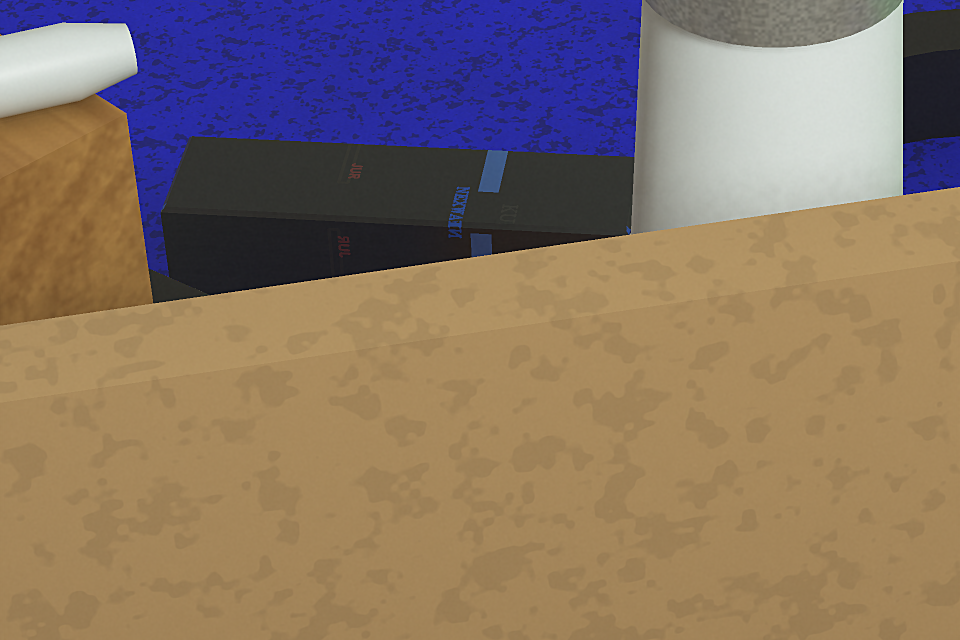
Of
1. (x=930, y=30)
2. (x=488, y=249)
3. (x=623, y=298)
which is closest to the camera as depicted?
(x=623, y=298)

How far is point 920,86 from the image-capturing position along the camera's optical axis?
65.2cm

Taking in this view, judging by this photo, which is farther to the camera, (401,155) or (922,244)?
(401,155)

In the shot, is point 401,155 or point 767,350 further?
point 401,155

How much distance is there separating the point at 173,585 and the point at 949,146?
0.42 metres

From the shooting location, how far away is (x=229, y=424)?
25.5 centimetres

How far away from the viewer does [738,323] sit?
0.26 meters

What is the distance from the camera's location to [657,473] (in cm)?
26.8

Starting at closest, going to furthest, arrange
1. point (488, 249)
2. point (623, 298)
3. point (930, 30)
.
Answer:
point (623, 298) < point (488, 249) < point (930, 30)

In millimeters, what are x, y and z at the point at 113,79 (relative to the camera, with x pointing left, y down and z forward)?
(42, -27, 328)

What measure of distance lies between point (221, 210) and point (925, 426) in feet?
0.91

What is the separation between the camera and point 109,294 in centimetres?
33.9

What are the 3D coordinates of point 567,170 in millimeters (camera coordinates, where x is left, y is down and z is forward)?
(-16, -28, 537)

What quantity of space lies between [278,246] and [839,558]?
268mm

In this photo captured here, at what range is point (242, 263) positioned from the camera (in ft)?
1.77

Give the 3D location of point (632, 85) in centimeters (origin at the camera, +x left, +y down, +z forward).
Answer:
(-3.6, -5.6, 68.5)

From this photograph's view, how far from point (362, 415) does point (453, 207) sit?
0.27m

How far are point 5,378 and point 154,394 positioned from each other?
1.3cm

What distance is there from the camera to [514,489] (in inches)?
10.48

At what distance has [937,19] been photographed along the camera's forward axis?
2.157ft

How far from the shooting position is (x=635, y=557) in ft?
0.90

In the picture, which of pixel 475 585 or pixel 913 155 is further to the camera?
pixel 913 155
